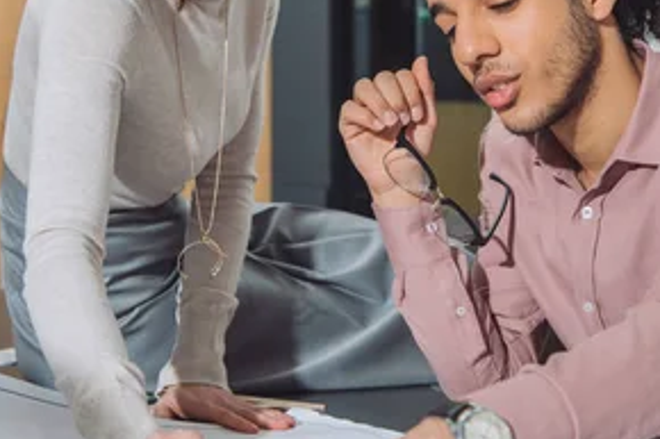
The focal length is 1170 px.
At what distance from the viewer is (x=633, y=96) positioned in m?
1.16

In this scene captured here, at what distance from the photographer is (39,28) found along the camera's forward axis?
1.28 metres

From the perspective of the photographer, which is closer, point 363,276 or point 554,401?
point 554,401

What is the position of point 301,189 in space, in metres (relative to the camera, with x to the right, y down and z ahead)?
(-0.12, -0.13, 4.93)

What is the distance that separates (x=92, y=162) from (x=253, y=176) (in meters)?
0.48

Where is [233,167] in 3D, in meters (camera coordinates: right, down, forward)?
(-0.12, -0.07, 1.50)

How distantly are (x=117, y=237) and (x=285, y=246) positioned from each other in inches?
8.5

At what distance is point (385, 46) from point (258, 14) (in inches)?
138

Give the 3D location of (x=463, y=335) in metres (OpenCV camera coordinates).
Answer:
(0.13, 0.11, 1.15)

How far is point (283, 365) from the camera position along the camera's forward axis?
4.22 feet

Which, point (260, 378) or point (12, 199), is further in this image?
point (12, 199)

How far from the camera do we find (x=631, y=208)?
1107 millimetres

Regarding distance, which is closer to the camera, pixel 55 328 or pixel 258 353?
pixel 55 328

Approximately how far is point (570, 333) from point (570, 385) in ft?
1.56

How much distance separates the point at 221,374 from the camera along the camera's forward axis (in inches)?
48.8

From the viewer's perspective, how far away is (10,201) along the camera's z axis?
5.24 feet

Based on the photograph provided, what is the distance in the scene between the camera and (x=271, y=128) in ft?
14.9

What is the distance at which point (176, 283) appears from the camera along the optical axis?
4.90 ft

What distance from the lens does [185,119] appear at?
1.37 meters

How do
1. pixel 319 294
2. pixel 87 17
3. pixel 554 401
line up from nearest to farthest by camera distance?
pixel 554 401 → pixel 87 17 → pixel 319 294

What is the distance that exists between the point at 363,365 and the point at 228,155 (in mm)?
381

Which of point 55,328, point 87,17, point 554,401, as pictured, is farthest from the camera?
point 87,17

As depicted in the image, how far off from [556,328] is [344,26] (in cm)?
397
